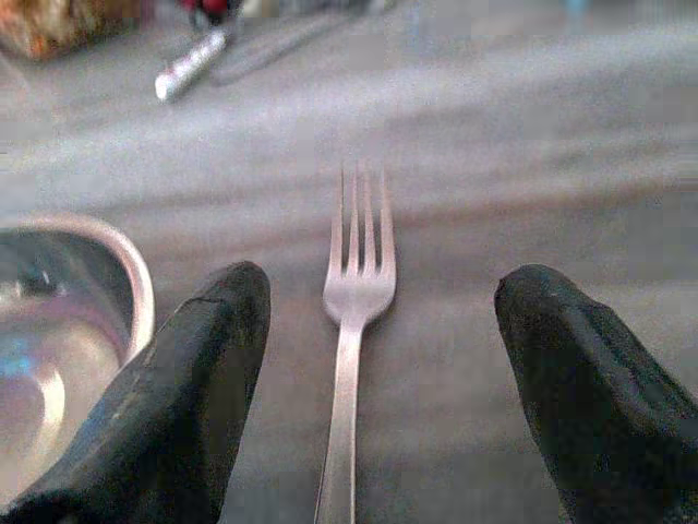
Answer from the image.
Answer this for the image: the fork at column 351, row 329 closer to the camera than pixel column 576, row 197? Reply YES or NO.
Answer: YES
